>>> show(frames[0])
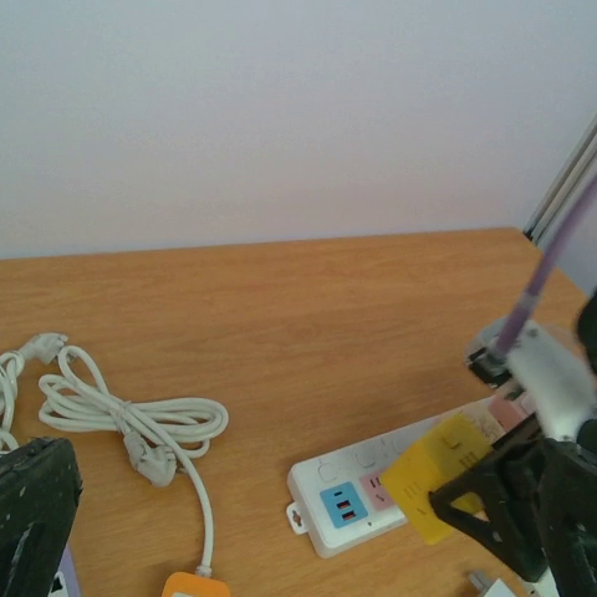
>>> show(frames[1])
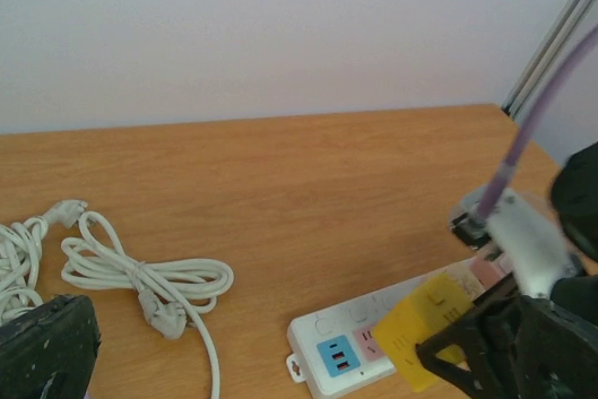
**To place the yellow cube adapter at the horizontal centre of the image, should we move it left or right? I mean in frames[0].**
left

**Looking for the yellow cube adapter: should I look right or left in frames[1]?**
right

